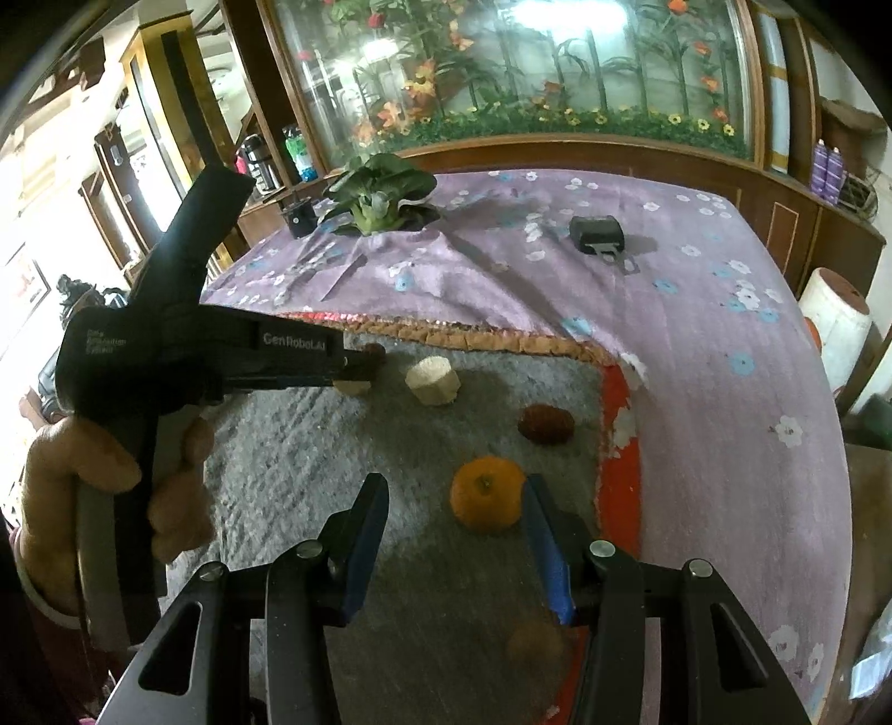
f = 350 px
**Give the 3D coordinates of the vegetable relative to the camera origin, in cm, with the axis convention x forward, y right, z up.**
(34.5, -7.7, 23.2)

